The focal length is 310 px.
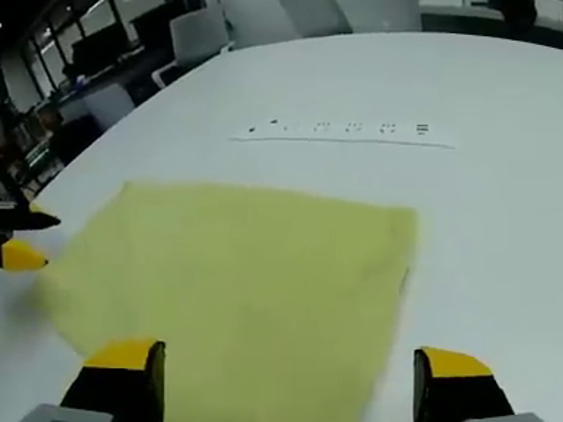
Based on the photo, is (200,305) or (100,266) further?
(100,266)

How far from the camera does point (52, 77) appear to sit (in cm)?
399.2

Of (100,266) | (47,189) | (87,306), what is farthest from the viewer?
(47,189)

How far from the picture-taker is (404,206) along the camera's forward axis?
0.808ft

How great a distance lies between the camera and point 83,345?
212 mm

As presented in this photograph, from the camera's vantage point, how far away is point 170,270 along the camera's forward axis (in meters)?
0.252

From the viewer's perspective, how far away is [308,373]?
0.164 m

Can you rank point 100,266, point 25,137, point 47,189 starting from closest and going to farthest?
1. point 100,266
2. point 47,189
3. point 25,137

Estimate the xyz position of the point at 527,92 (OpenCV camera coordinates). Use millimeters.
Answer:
(396, -191, 347)

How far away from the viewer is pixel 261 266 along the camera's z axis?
0.763 feet

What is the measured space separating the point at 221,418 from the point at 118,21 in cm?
449.4

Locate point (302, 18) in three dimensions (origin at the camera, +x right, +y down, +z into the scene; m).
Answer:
(0.126, -1.160, 1.577)

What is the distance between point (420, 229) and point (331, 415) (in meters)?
0.152

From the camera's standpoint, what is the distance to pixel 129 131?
608 mm

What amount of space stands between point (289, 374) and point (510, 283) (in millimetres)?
162

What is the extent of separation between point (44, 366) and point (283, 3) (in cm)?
191.9

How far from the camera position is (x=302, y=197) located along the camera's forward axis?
0.285 metres

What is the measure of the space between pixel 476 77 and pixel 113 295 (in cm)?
60.1

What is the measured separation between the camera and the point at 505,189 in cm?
22.7

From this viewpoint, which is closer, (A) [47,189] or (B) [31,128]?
(A) [47,189]

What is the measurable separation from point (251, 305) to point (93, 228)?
0.262 metres

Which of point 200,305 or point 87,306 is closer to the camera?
point 200,305

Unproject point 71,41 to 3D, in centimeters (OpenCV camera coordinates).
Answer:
(-332.2, -268.9, 344.9)
